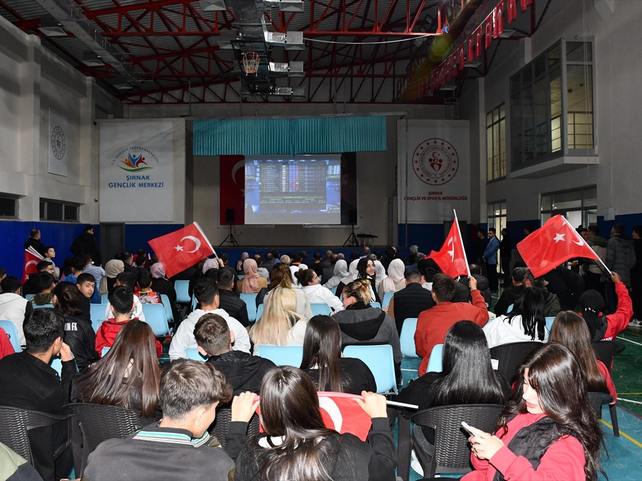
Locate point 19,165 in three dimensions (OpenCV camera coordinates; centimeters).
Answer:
(-682, -170, 1250)

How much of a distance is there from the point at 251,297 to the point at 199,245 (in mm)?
957

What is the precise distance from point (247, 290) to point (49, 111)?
956 centimetres

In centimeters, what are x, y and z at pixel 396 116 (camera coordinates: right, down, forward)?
(260, -424, 1888)

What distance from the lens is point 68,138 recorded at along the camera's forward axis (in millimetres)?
14886

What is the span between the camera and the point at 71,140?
49.5 feet

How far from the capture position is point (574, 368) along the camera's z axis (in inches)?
68.7

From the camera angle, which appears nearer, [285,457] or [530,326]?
[285,457]

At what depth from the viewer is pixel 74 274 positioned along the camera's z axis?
276 inches

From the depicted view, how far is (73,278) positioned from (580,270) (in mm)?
8981

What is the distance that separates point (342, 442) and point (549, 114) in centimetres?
1146

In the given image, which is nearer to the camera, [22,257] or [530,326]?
[530,326]

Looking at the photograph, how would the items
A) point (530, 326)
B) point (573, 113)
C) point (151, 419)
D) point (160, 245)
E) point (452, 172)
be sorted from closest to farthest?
1. point (151, 419)
2. point (530, 326)
3. point (160, 245)
4. point (573, 113)
5. point (452, 172)

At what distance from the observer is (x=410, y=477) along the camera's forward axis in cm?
331

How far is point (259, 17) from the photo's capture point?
924cm

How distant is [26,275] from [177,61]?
9827 mm

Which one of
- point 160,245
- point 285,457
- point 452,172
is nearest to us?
point 285,457

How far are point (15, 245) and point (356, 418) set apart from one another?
12.0 meters

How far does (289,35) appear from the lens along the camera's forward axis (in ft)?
33.6

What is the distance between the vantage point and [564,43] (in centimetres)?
1080

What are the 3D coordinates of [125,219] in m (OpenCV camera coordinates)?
(-5.79, -0.62, 16.35)

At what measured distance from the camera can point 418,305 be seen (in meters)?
5.09

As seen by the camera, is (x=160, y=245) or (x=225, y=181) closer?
(x=160, y=245)
